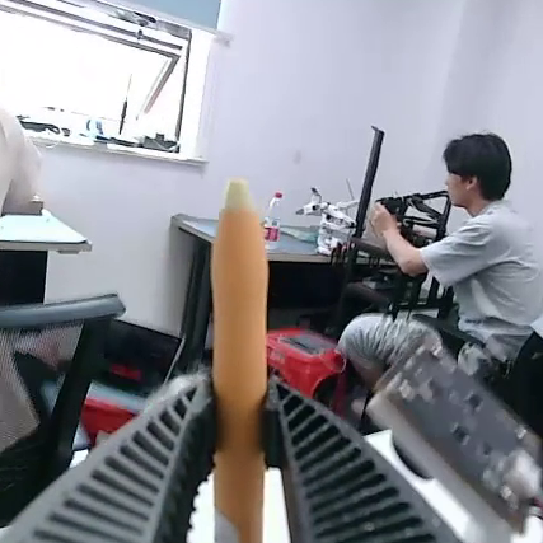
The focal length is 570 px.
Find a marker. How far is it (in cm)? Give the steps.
Position in the image: (238, 254)
Edge pixels: (214, 381), (266, 381)
Apparent size = 266 - 214 = 52 px
Real size ≈ 1.1 cm
Depth = focal length * real size / apparent size = 570 * 1.1 / 52 = 12.1 cm
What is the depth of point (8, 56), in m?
2.10
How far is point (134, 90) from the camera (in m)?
2.31
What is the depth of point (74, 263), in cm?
226.8
